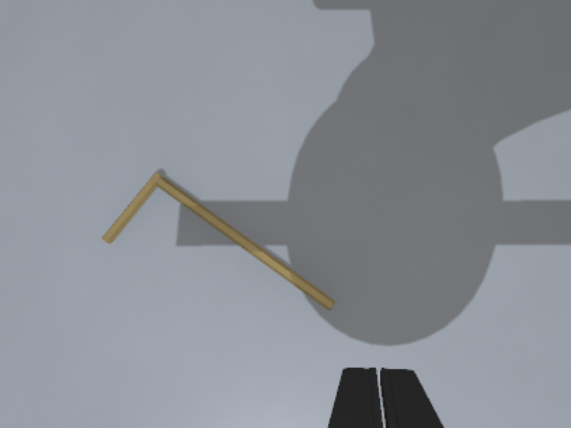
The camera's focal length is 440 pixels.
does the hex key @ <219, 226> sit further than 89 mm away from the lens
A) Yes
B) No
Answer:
A)
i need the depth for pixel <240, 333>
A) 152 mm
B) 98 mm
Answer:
A)
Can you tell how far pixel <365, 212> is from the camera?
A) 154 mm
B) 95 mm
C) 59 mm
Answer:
A)
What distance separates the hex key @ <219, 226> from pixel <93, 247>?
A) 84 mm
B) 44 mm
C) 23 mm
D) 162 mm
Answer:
B)
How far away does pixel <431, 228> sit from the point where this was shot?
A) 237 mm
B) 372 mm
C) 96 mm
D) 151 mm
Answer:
D)
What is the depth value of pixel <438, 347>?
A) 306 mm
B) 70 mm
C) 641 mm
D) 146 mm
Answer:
D)
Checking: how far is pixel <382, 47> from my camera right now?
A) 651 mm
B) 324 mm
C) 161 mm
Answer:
C)
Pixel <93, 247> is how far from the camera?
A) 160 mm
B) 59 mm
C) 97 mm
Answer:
A)
